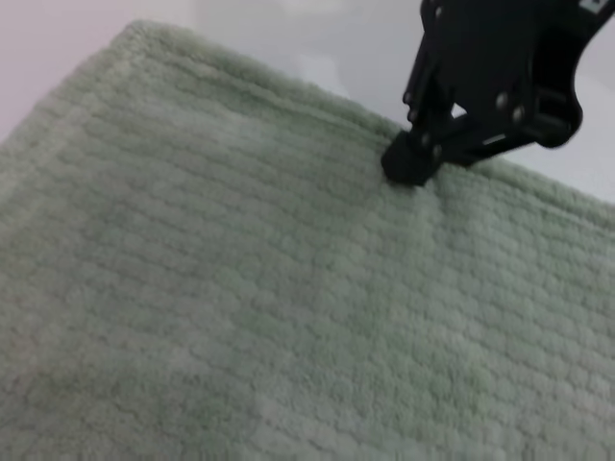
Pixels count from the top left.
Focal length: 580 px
the spot at pixel 359,241 depth from viewpoint ... 24.1 centimeters
the spot at pixel 448,400-to-spot at pixel 552,267 depth gap ... 3.5 centimeters
the spot at pixel 525,417 camera distance ... 21.0 centimeters
camera range to the spot at pixel 204,360 ... 20.7 centimeters
